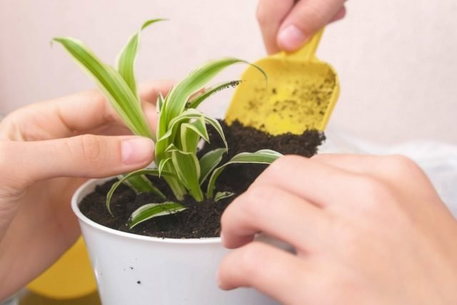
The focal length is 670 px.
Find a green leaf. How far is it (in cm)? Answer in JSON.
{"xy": [110, 86], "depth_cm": 39.6}
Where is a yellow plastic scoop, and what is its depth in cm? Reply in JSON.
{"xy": [287, 92], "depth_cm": 49.8}
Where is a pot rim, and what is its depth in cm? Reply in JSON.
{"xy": [130, 234], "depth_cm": 35.0}
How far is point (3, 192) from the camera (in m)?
0.397
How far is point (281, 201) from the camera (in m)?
0.312
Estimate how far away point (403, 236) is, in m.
0.309
